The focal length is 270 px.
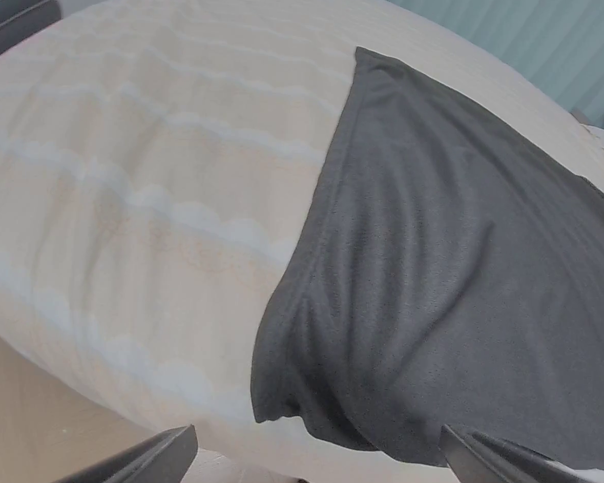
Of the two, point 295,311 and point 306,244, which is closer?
point 295,311

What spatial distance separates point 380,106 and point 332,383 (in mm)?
239

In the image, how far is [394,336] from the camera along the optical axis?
11.3 cm

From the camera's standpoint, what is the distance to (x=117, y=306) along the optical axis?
10.5 cm

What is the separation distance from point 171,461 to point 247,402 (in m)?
0.039

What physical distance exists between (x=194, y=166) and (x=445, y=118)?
0.261 meters

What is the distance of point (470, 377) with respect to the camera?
0.360 feet

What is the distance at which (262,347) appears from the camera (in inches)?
4.18

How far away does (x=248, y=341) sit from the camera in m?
0.108

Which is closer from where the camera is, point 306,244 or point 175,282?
point 175,282

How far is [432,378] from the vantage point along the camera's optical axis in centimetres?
10.6

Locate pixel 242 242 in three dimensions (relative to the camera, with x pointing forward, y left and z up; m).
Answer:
(0.135, 0.030, 0.000)

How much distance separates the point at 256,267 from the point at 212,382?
2.25 inches

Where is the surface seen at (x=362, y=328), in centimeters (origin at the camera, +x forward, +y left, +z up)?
(11.4, -2.8, -3.9)

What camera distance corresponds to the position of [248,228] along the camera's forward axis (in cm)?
14.0

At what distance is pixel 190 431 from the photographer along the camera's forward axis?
8.1 cm

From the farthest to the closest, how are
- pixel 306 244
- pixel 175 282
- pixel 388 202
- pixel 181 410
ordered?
pixel 388 202, pixel 306 244, pixel 175 282, pixel 181 410

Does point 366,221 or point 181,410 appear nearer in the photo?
point 181,410

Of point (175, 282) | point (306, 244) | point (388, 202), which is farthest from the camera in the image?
point (388, 202)

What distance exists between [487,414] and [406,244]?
10.7 centimetres

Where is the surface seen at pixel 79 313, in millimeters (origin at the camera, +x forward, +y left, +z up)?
(99, 103, -27)

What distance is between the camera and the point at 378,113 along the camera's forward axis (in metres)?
0.227

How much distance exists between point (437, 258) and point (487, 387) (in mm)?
79
